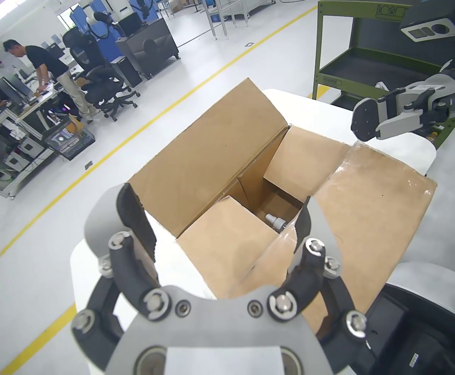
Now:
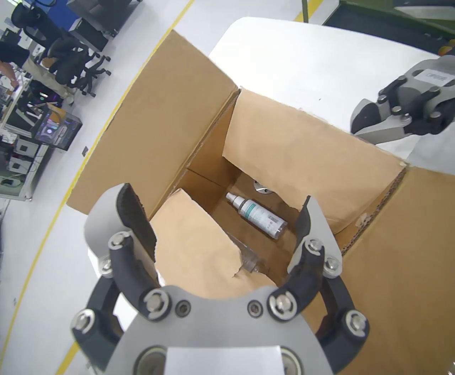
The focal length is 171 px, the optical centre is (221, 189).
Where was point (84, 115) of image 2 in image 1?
[99, 134]
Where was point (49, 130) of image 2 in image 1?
[60, 138]
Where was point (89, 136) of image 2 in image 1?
[98, 152]
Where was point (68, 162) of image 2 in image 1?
[66, 171]
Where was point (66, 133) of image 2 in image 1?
[76, 145]
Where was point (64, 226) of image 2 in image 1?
[38, 234]
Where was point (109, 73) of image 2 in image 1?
[136, 106]
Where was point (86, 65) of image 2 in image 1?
[117, 94]
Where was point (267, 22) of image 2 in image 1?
[289, 95]
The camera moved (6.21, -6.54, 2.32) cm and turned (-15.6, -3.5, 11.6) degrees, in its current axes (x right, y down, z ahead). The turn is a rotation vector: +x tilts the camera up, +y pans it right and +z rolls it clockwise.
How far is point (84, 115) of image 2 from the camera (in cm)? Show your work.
Same point in image 1: (99, 134)
Lens distortion: too large to triangulate
Estimated depth ≈ 231.6 cm
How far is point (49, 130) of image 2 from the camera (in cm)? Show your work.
Same point in image 1: (60, 138)
Lens distortion: too large to triangulate
Estimated depth ≈ 211.1 cm
